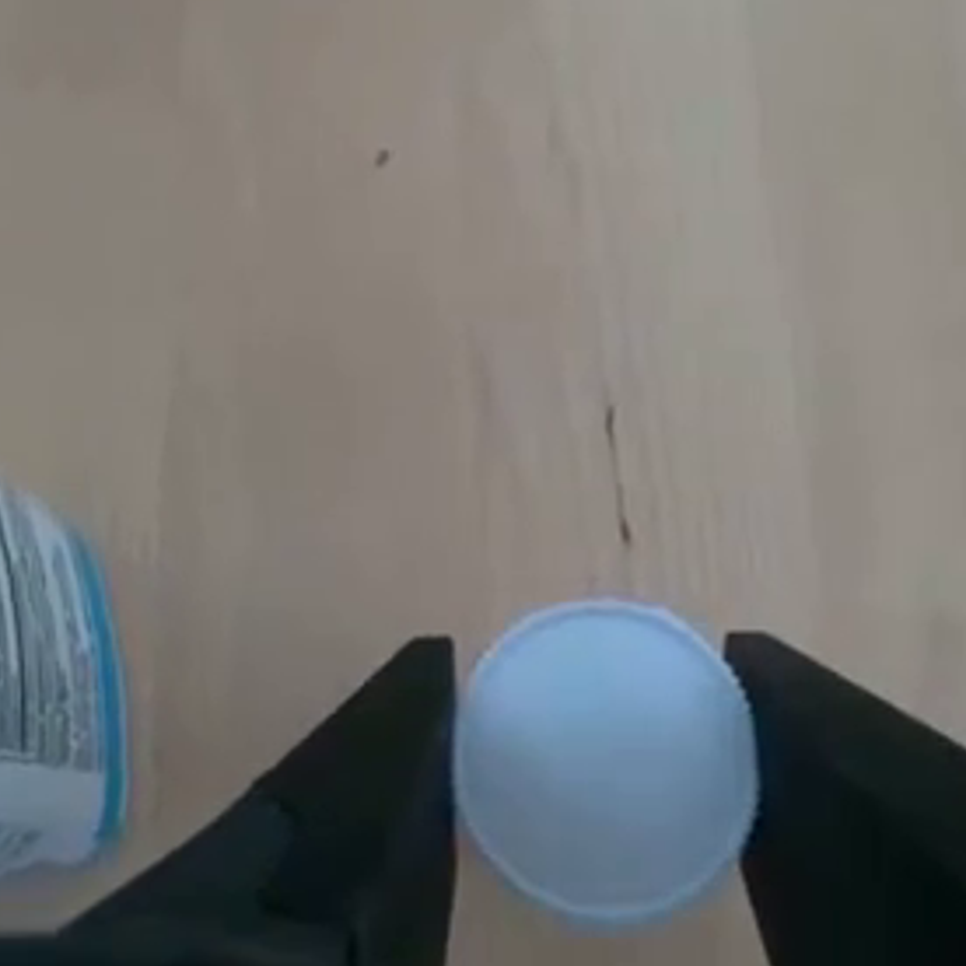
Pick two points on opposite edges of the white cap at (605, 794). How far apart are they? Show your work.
Real size ≈ 2.6 cm
Endpoints: (605, 600), (605, 922)
Apparent size = 922 − 600 = 322 px
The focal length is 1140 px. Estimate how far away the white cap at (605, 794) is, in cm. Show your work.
Distance from the camera = focal length × real size ÷ apparent size = 1140 × 2.6 ÷ 322 = 9.2 cm
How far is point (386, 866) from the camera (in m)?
0.07
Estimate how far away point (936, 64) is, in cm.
17.9
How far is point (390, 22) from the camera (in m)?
0.19
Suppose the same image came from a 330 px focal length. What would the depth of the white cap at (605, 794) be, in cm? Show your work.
Distance from the camera = focal length × real size ÷ apparent size = 330 × 2.6 ÷ 322 = 2.7 cm
